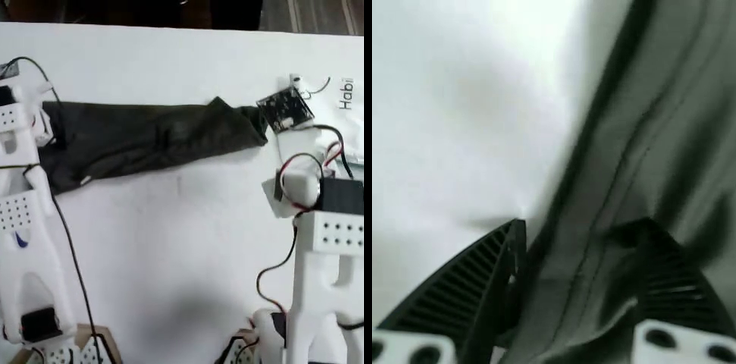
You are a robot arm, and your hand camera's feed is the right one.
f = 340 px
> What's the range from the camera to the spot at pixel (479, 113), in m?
0.122 m.
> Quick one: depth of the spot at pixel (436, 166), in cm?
13.1 cm.
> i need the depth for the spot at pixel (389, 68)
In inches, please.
4.5 in.
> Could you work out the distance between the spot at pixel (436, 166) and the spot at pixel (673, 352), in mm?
99 mm.
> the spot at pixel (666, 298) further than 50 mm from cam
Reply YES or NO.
YES.
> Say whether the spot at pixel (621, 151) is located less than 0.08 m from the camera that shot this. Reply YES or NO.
NO.
